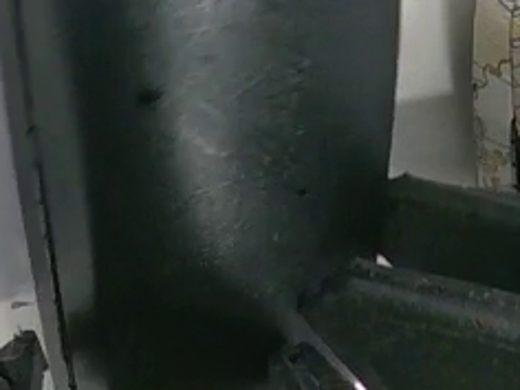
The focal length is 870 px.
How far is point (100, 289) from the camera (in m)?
0.136
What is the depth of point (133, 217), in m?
0.130
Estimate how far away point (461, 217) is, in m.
0.157
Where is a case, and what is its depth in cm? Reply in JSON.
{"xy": [192, 111], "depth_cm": 12.5}
